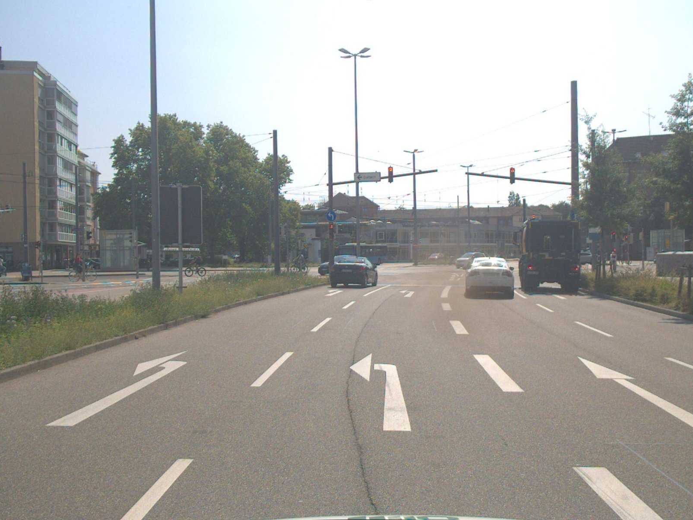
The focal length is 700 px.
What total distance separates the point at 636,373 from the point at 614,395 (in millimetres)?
1818

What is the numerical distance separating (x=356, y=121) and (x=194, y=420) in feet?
138

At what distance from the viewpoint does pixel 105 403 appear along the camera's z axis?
284 inches

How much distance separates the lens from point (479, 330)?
1469 cm

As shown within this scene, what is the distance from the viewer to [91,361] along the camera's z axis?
1019 centimetres

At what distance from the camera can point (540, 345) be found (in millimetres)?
12218

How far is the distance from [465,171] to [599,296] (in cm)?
1463

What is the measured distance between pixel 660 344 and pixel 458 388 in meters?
6.10

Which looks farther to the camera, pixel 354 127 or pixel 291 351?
pixel 354 127

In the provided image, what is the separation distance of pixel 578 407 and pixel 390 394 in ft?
6.60

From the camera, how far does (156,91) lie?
17.8 m

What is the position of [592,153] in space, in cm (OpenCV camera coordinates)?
(1101, -456, 3102)

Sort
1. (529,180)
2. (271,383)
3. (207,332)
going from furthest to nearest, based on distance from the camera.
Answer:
(529,180) > (207,332) > (271,383)

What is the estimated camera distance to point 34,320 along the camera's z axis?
11.5m

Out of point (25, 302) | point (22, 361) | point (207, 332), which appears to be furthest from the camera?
point (207, 332)

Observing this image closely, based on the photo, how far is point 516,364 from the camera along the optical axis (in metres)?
10.2

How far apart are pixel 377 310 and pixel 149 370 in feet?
35.0

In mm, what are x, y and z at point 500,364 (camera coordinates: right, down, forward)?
(2235, 1440, 10071)

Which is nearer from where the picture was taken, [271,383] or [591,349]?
[271,383]

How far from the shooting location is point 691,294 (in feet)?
63.2

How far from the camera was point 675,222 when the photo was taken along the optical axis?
19439 millimetres

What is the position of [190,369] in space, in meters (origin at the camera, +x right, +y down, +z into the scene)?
(-2.09, 1.41, 9.46)
